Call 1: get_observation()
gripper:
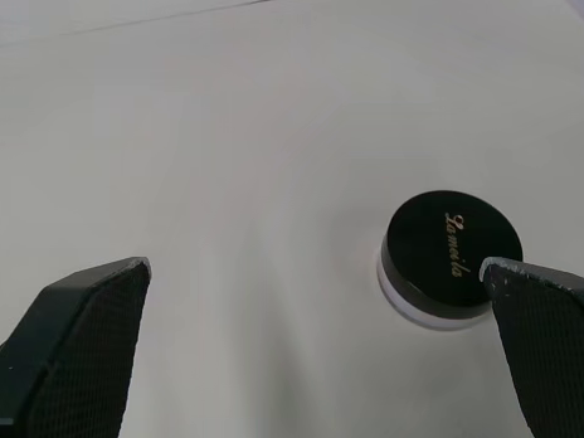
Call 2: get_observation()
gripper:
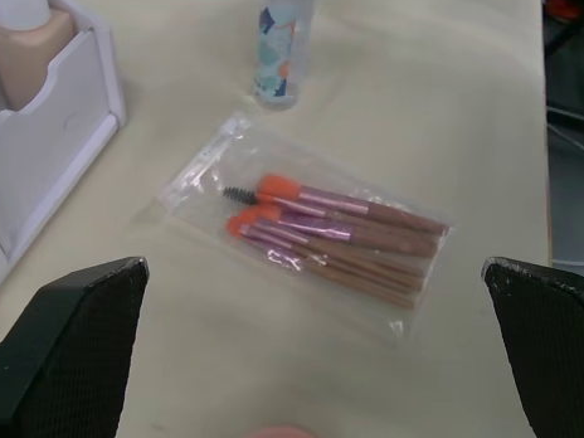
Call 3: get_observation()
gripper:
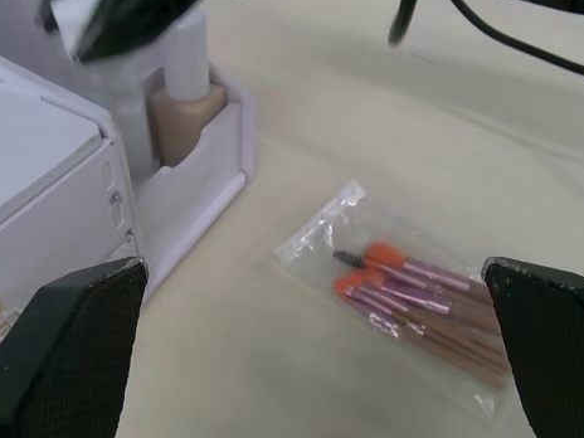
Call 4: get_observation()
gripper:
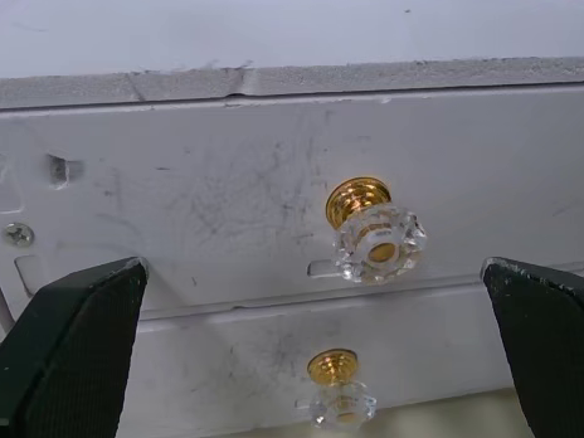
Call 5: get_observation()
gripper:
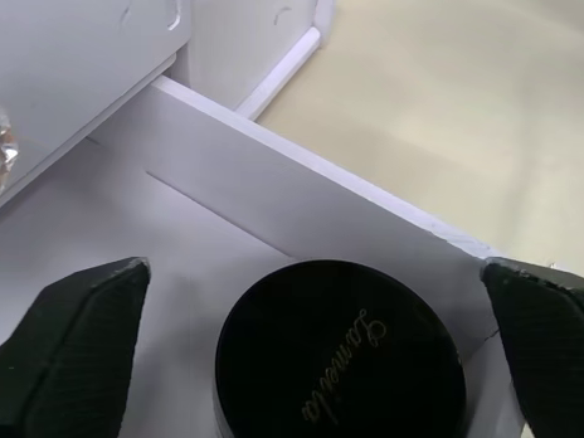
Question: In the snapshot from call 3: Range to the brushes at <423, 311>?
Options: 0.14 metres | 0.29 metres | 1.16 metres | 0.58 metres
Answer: 0.29 metres

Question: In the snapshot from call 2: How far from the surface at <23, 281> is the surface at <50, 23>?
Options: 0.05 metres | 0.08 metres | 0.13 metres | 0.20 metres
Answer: 0.13 metres

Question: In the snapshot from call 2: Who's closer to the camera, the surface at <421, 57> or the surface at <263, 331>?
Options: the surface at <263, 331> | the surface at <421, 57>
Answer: the surface at <263, 331>

